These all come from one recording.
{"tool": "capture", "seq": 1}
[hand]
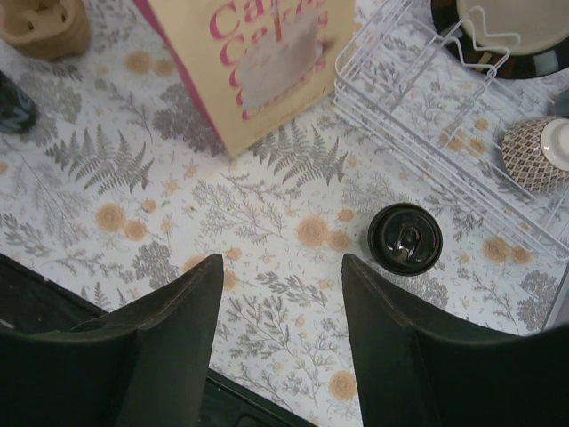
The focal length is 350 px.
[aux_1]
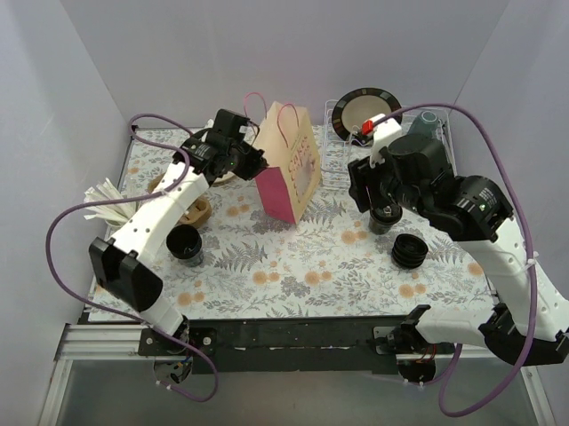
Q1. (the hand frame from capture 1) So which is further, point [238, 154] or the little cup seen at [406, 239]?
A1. Point [238, 154].

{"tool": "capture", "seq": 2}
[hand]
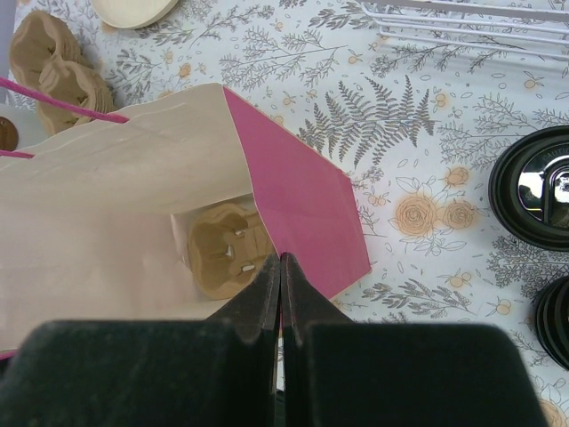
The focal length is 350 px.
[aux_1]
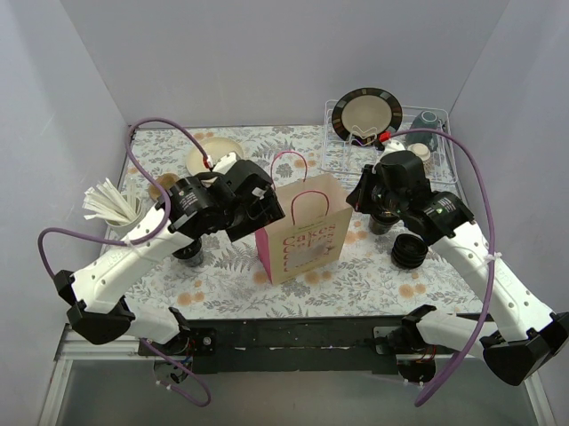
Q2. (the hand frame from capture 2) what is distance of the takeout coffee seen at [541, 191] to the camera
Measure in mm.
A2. 238mm.

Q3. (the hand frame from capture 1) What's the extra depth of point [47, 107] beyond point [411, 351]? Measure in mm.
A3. 443mm.

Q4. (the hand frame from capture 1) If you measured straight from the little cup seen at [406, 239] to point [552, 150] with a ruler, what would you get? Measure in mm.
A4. 253mm.

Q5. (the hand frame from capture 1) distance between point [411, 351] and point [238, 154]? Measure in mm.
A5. 477mm.

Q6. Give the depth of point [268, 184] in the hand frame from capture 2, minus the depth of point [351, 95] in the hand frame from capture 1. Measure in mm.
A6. -381mm.

